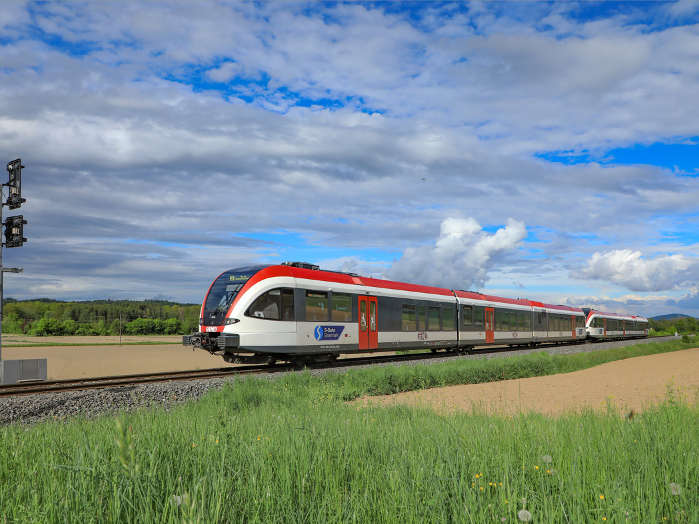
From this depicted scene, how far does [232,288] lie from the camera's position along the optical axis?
1701cm

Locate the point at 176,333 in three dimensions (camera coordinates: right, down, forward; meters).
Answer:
(-26.60, 11.11, 74.90)

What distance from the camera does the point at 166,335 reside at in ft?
241

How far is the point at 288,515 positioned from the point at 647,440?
11.0ft

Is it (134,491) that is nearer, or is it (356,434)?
(134,491)

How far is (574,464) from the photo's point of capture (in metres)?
3.72

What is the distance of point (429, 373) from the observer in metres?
15.3

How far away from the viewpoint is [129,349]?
44.1m

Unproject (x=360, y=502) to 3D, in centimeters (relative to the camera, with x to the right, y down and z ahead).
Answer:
(7, 163, 327)

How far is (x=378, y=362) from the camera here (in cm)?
2065

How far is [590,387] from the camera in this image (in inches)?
523

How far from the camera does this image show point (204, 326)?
55.7 feet

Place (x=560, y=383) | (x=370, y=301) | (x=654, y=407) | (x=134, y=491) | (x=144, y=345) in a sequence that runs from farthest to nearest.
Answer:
(x=144, y=345), (x=370, y=301), (x=560, y=383), (x=654, y=407), (x=134, y=491)

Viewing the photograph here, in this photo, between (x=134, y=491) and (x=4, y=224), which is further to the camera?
(x=4, y=224)

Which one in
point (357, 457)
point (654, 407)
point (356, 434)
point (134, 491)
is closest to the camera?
point (134, 491)

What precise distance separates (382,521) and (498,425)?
2.87 m

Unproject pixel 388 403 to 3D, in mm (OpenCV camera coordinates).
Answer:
(798, 2877, 9781)

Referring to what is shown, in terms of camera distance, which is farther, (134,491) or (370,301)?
(370,301)

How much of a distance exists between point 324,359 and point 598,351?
1981cm

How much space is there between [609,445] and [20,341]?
208 feet

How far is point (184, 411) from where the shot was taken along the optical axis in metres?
7.75

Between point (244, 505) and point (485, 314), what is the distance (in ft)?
95.1

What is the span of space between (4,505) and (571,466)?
3912mm
